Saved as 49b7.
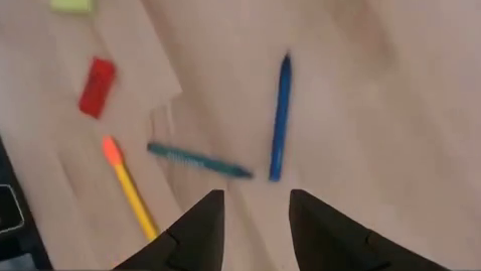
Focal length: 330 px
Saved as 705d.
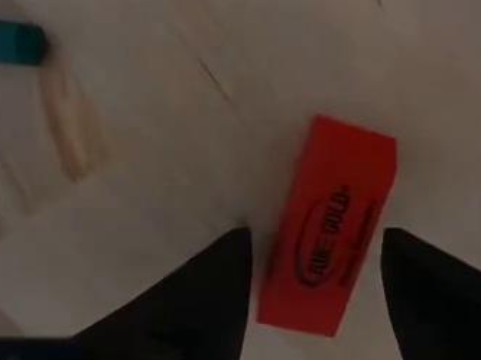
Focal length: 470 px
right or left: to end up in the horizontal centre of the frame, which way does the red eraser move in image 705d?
Left.
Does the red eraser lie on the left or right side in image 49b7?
Left.
